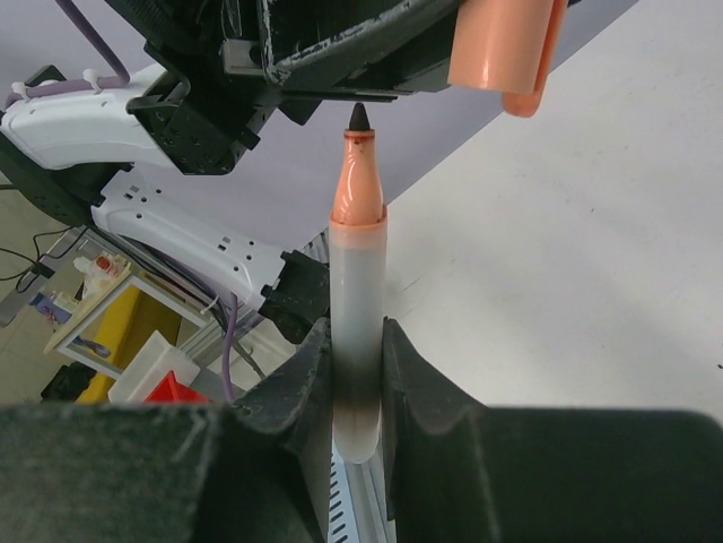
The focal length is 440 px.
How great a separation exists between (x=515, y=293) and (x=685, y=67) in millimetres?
332

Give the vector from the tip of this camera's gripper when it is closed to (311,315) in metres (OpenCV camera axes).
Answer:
(-0.054, 0.026, 0.323)

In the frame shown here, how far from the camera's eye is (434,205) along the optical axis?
0.65 metres

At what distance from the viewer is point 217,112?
0.25 m

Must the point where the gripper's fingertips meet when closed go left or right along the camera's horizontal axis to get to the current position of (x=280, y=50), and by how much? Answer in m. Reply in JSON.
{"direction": "left", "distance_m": 0.024}

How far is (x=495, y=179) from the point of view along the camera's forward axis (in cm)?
59.3

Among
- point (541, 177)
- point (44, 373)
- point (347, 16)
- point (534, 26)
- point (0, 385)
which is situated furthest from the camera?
point (44, 373)

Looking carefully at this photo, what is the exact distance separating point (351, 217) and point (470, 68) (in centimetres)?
4.1

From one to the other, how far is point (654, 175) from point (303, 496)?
495 mm

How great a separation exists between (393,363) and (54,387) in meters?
3.28

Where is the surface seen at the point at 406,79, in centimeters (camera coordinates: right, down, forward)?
(1.5, -6.6, 14.9)

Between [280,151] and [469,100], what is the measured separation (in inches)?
12.97

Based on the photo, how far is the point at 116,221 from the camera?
43.5cm

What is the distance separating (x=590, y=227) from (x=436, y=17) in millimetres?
406

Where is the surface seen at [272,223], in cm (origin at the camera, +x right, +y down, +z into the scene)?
(-16.6, -9.4, 80.6)

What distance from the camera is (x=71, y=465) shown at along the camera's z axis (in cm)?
3.1

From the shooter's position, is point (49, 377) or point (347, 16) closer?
point (347, 16)

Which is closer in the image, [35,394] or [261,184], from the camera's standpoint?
[261,184]

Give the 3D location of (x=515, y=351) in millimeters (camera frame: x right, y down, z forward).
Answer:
(144, 72, 415)

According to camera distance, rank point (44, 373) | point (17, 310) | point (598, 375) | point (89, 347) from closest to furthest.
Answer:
point (598, 375) → point (17, 310) → point (89, 347) → point (44, 373)

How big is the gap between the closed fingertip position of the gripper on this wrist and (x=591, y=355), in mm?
293

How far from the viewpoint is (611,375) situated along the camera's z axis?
1.133 ft

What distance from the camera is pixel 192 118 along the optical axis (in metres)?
0.25

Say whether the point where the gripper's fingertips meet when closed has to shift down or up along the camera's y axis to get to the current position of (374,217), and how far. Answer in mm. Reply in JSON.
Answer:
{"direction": "up", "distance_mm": 31}

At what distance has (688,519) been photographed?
2.9cm

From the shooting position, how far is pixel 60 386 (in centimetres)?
267.0
